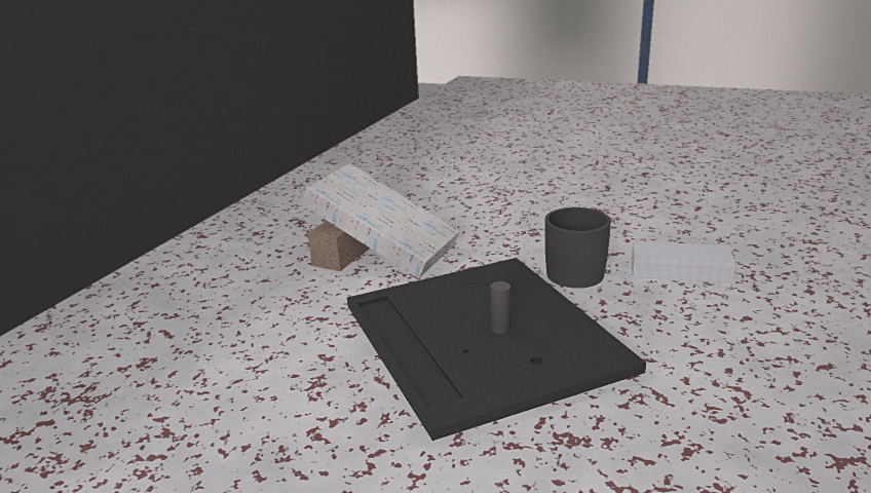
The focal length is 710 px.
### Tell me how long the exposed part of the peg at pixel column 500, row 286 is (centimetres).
around 4.0 cm

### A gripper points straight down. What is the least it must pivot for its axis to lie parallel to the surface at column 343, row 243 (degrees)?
around 0°

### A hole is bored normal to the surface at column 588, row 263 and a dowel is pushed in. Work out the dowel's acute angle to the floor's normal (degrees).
around 87°

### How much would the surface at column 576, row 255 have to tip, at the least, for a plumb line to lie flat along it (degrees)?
around 2°

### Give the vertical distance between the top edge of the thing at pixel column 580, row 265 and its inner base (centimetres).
around 5.6 cm

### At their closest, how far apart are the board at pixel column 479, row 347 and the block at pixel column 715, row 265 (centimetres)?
around 8.6 cm

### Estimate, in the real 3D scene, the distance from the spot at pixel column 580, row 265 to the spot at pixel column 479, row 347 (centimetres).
around 14.7 cm

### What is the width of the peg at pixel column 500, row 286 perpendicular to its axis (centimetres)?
around 1.6 cm

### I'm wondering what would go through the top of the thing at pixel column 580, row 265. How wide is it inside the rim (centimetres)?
around 5.4 cm

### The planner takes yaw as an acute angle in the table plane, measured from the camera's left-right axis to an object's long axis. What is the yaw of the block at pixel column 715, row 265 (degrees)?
around 12°

